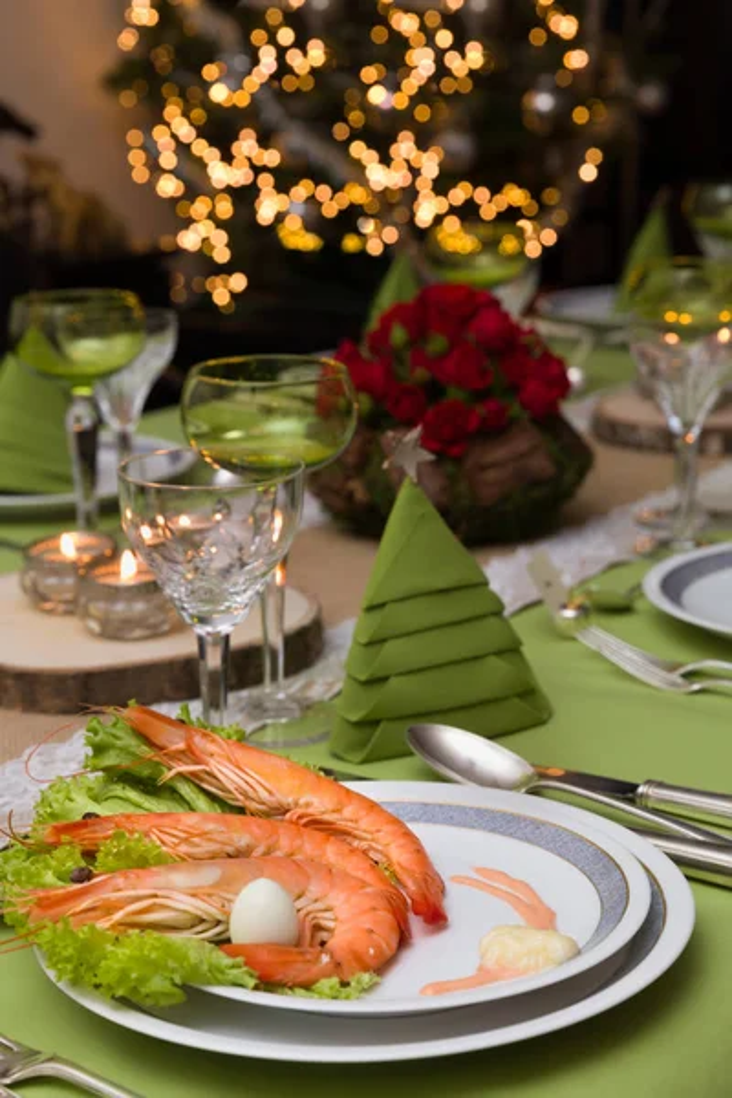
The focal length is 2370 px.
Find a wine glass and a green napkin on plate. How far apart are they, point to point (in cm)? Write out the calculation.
Wine glass: pixel (273, 440), depth ≈ 125.2 cm
Green napkin on plate: pixel (429, 645), depth ≈ 114.6 cm
Gap in the image plane ≈ 13.1 cm
Depth gap = 125.2 - 114.6 = 10.6 cm
Total distance = sqrt(gap in the image plane^2 + depth gap^2) = sqrt(13.1^2 + 10.6^2) = 16.9 cm
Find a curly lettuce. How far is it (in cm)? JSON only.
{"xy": [138, 963], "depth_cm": 83.2}
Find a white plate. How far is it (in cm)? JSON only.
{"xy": [447, 1025], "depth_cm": 83.8}
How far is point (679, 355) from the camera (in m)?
1.484
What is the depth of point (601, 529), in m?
1.578
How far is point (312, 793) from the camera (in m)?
0.951
